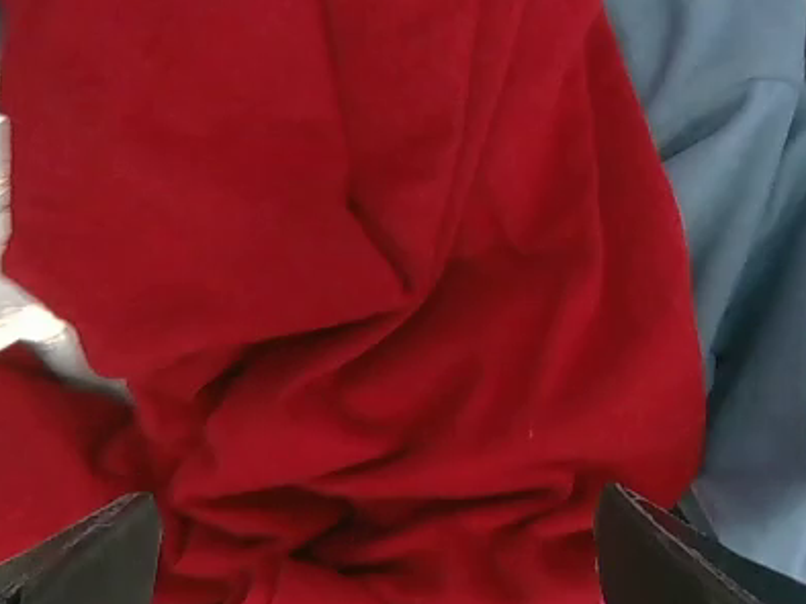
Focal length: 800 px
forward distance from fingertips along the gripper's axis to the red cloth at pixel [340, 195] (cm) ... 8.9
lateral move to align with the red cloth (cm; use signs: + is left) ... 0.8
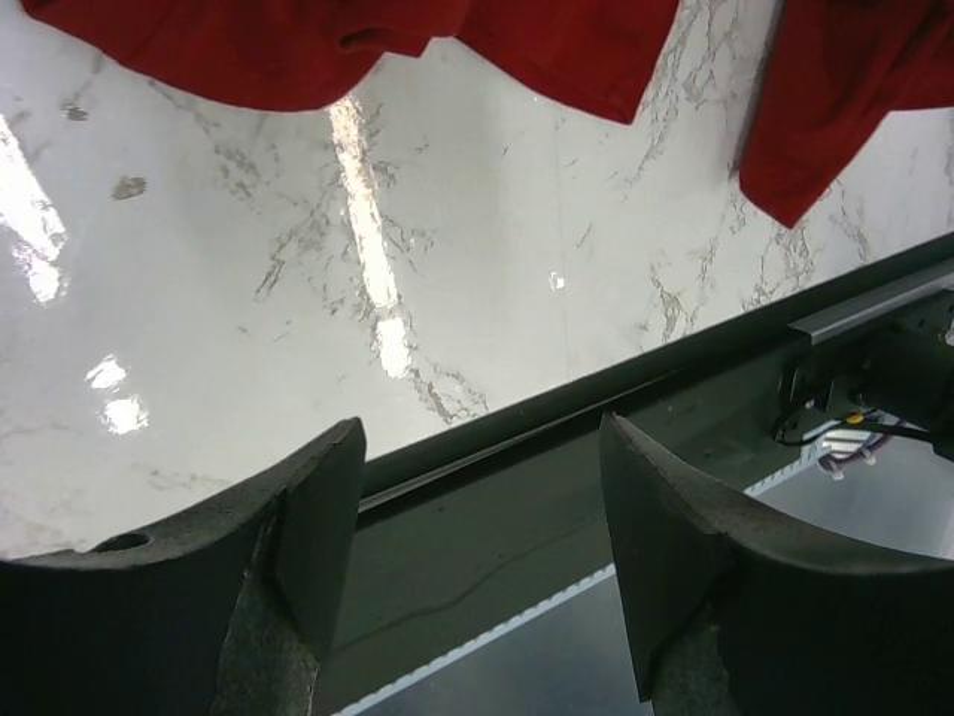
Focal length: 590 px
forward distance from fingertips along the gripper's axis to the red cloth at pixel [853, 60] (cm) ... 21.5
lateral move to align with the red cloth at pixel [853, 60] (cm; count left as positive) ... -18.4
